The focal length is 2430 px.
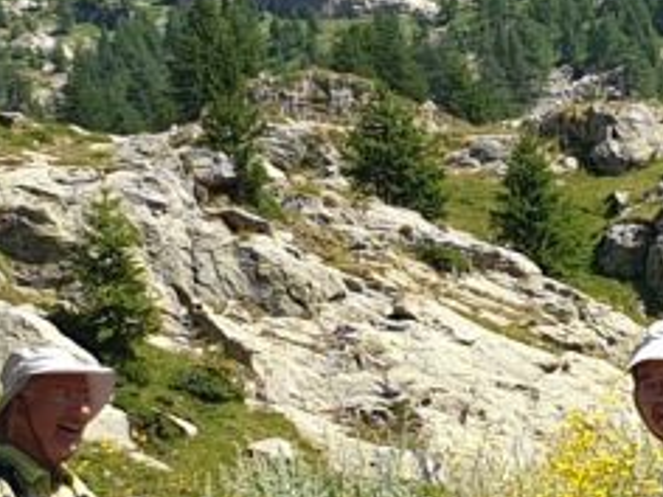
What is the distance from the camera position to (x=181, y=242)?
4981cm

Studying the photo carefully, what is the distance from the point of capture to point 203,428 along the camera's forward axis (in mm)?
42189

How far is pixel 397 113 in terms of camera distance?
79.7m

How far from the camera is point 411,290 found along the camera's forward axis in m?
55.5

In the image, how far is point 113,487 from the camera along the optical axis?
33304 millimetres

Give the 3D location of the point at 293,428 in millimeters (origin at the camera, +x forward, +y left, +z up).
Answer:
(44037, 599, -3274)

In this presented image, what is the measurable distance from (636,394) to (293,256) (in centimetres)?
4869

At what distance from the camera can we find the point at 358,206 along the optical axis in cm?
6554

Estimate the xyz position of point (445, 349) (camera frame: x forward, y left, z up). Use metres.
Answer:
(50.67, -2.47, -2.14)

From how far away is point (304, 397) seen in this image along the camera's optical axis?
4642 centimetres

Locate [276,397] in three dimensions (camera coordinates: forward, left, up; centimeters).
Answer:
(4581, 94, -282)

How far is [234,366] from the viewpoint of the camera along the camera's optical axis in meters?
46.4

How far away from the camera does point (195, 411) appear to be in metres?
42.7
